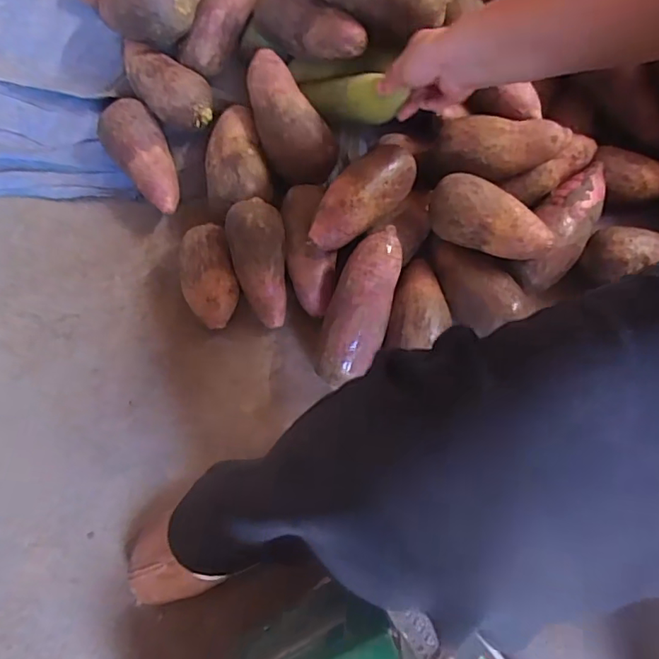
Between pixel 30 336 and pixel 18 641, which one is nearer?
pixel 18 641

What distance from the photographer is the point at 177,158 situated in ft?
2.339

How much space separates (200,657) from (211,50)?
72.0 centimetres

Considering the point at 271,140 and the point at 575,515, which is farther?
the point at 271,140

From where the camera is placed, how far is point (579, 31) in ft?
1.212

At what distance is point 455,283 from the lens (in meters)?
0.623

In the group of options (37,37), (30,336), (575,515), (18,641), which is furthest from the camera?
(37,37)

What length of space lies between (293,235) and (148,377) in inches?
9.63

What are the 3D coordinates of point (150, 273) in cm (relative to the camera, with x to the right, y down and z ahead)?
(-23.0, -7.2, 69.0)

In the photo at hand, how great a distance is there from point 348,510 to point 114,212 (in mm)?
613

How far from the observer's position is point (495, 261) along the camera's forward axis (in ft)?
1.995

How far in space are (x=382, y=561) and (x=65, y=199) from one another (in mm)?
675

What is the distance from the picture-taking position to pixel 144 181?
66.1 cm

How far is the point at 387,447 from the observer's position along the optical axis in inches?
8.03

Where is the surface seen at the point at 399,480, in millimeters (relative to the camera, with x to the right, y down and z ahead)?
(25, 55, 195)

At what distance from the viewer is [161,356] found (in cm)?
65.4

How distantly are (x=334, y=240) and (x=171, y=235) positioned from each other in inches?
9.38

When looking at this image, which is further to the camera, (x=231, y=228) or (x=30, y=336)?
(x=30, y=336)

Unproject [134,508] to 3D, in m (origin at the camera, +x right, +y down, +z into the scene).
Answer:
(-0.221, 0.204, 0.612)

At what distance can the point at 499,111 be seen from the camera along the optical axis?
0.628m

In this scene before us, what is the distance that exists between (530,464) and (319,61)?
0.628 metres

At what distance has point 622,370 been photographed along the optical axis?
0.202 meters

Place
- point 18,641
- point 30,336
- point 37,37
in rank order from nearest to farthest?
point 18,641
point 30,336
point 37,37
